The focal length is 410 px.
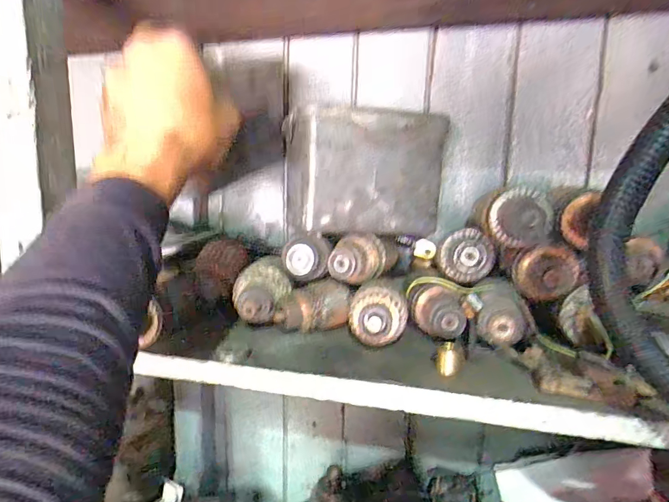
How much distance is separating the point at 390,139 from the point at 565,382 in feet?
0.793

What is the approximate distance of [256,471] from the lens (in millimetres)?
612

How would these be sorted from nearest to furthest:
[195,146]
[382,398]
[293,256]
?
[195,146]
[382,398]
[293,256]

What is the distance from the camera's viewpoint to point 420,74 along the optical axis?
502 mm

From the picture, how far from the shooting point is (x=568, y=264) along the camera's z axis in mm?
327

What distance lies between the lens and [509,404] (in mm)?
273

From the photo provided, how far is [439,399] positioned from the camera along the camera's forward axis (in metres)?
0.280

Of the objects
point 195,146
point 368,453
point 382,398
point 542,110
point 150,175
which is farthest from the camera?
point 368,453

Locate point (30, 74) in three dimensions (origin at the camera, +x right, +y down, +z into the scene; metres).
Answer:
(-0.228, -0.133, 0.298)

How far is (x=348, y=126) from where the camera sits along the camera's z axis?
14.93 inches

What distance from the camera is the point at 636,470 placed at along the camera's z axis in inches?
21.15

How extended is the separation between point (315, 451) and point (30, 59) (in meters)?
0.556

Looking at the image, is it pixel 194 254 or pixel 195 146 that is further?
pixel 194 254

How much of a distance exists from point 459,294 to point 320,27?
1.211 feet

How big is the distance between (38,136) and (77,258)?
198 millimetres

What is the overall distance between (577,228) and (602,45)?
274 mm

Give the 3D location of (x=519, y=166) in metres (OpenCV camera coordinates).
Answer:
(0.218, -0.100, 0.502)

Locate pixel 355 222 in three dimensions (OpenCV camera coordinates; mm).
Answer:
(20, -27, 404)

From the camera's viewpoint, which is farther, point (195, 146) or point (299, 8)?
point (299, 8)

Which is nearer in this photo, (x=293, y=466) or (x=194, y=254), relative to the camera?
(x=194, y=254)

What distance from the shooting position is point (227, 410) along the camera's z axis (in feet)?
2.000

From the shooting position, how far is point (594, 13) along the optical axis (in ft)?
1.498

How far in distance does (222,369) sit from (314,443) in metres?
0.337
